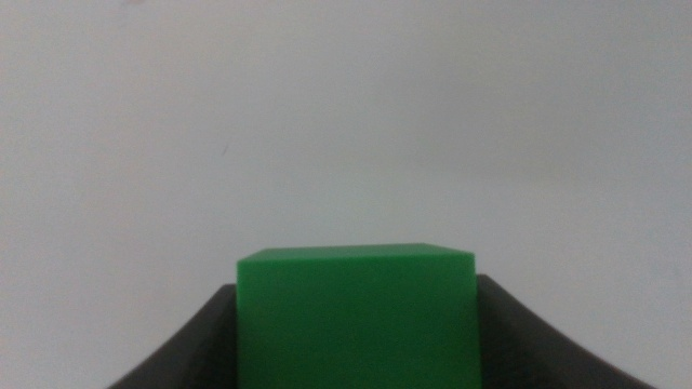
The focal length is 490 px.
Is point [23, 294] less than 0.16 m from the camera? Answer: no
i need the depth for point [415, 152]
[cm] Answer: 22.2 cm
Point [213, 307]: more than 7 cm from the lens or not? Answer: yes
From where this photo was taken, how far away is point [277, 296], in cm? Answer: 10.3 cm
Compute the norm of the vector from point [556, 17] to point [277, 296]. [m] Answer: 0.193 m
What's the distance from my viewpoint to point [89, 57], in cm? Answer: 21.2 cm
